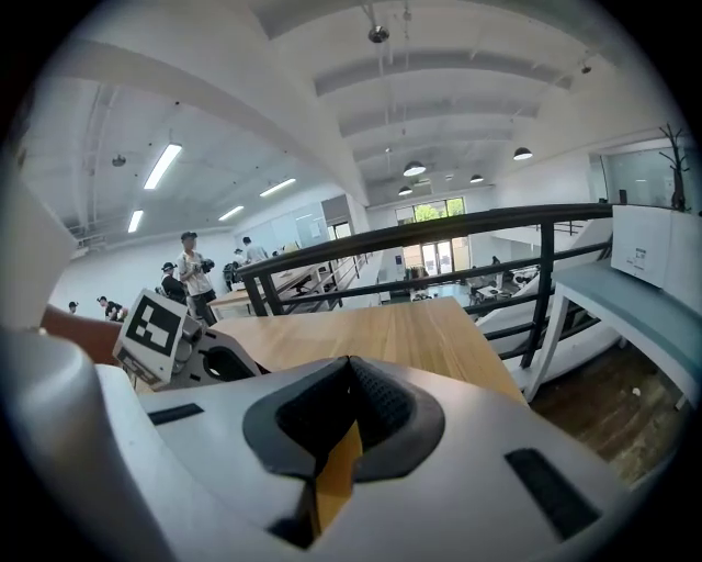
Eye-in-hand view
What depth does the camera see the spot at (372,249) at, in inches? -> 25.4 inches
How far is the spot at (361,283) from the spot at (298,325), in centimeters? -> 259.5 centimeters
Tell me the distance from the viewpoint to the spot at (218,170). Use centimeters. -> 331.0 centimeters
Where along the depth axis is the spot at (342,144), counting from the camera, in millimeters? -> 3532 millimeters
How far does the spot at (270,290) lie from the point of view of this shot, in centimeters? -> 87.1 centimeters
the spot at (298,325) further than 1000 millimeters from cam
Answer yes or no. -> no
